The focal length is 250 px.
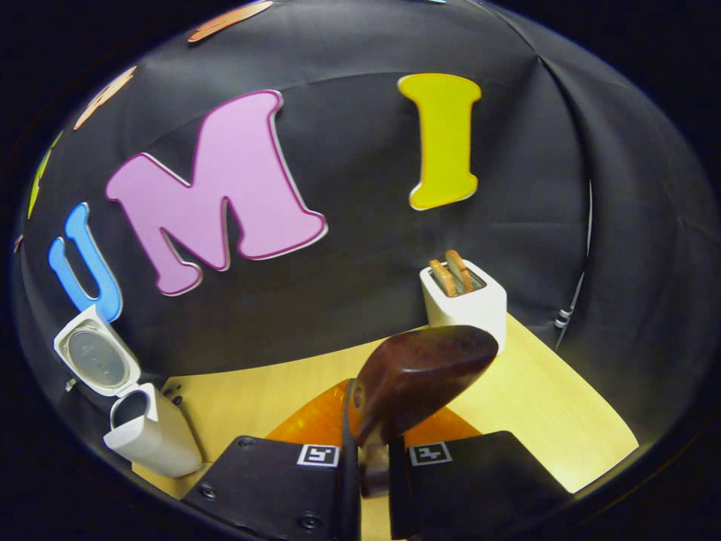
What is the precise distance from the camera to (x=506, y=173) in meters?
0.419

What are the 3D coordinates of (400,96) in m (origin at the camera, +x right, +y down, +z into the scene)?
(0.067, -0.340, 0.306)

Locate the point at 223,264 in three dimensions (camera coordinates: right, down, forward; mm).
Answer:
(-253, -15, 393)

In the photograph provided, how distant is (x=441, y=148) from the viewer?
0.376 m

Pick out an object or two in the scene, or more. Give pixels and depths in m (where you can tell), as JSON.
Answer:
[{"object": "spoon", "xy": [418, 375], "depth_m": 0.052}, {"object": "toaster", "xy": [463, 300], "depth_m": 0.389}, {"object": "cooker", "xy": [148, 431]}]

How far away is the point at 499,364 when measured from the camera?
0.397 metres

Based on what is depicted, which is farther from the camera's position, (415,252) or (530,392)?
(415,252)

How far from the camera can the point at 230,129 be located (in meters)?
0.275

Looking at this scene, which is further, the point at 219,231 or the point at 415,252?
the point at 415,252

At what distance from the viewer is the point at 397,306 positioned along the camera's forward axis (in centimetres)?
55.4

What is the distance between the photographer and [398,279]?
51.9cm

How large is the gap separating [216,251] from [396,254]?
13.70 inches

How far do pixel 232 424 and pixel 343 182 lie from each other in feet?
2.073

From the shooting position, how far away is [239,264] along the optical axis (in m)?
0.404

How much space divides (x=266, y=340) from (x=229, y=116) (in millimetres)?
534

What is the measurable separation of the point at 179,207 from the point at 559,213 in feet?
2.612

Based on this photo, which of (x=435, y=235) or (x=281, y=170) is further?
(x=435, y=235)

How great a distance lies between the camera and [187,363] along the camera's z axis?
20.61 inches
